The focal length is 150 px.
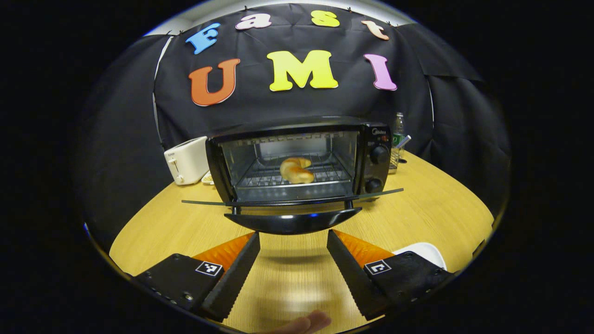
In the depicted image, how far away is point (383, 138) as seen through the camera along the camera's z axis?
20.1cm

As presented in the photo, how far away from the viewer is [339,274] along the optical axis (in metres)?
0.15

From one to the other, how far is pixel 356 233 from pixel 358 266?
16.5 cm

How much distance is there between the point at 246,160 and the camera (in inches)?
13.18

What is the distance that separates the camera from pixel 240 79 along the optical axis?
530 mm

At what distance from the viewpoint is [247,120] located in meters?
0.61

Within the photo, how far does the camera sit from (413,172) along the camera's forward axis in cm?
37.2

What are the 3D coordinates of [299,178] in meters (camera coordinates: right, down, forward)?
(0.007, 0.016, 0.257)

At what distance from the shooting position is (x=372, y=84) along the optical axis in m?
0.55

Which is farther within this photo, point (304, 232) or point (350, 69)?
point (350, 69)

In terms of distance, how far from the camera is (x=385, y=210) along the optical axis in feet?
0.83

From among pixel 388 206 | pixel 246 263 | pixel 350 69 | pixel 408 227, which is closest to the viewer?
pixel 246 263

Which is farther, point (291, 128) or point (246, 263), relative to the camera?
point (291, 128)

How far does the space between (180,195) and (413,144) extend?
3.772ft

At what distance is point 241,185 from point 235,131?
0.12m

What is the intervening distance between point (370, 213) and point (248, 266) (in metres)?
0.24

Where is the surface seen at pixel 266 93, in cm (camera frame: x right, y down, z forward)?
(-13.0, -39.2, 57.0)

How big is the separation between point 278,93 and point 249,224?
2.081 ft

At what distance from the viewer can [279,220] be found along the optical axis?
12.0 centimetres

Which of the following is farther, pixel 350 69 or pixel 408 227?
pixel 350 69

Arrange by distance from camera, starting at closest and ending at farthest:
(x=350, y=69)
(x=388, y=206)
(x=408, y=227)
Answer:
1. (x=408, y=227)
2. (x=388, y=206)
3. (x=350, y=69)

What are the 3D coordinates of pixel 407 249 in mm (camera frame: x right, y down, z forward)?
(177, 141, 149)

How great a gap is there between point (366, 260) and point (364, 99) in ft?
2.43
